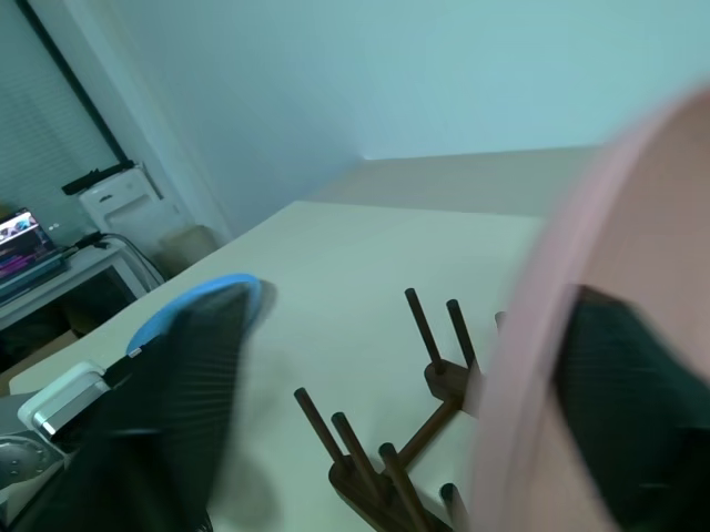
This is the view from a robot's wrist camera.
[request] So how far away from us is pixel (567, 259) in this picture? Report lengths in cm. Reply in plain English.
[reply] The range from the camera to pixel (567, 259) is 8 centimeters.
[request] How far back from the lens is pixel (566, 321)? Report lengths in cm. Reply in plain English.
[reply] From the lens, pixel (566, 321) is about 8 centimeters away.
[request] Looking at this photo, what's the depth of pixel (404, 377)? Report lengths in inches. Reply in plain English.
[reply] The range from the camera to pixel (404, 377) is 15 inches.
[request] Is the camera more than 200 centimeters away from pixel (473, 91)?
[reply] no
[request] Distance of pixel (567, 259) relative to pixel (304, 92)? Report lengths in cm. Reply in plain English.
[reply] The distance from pixel (304, 92) to pixel (567, 259) is 98 centimeters.
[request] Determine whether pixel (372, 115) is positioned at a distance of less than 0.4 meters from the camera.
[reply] no
